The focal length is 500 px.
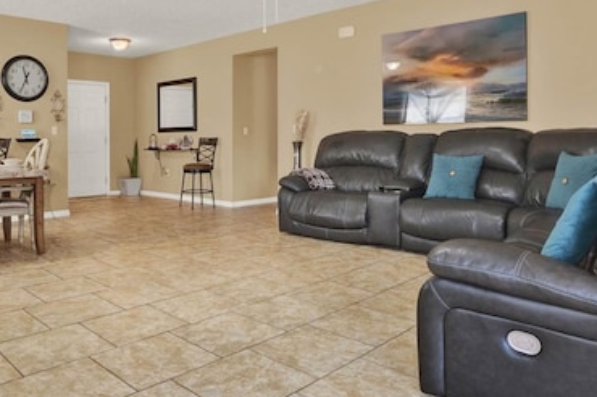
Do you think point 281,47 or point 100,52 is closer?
point 281,47

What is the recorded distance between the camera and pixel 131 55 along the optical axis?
8.81 meters

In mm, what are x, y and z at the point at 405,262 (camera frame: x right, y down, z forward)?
(848, 495, 4173)

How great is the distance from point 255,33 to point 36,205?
4086 mm

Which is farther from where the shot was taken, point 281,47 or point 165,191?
point 165,191

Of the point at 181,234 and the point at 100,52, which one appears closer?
the point at 181,234

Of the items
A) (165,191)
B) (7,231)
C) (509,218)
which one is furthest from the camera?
(165,191)

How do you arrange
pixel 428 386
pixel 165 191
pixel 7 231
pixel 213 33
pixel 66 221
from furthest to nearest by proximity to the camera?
pixel 165 191
pixel 213 33
pixel 66 221
pixel 7 231
pixel 428 386

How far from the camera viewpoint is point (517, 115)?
4883mm

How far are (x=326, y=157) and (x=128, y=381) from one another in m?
3.97

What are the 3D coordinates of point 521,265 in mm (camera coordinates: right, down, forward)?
(737, 213, 1761)

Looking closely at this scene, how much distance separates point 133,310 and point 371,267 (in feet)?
6.17

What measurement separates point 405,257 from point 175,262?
192cm

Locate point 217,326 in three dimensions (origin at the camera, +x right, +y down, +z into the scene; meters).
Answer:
(-0.44, 0.67, 2.69)

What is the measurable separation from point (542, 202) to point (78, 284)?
3.57m

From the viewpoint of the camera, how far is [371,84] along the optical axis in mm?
5810

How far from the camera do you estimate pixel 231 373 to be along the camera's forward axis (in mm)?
2170

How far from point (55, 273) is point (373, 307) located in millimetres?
2325

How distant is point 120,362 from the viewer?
2.24 meters

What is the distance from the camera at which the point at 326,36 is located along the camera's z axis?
20.2 ft

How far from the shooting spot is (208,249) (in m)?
4.54

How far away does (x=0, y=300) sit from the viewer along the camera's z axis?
299cm

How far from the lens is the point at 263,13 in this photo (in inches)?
241
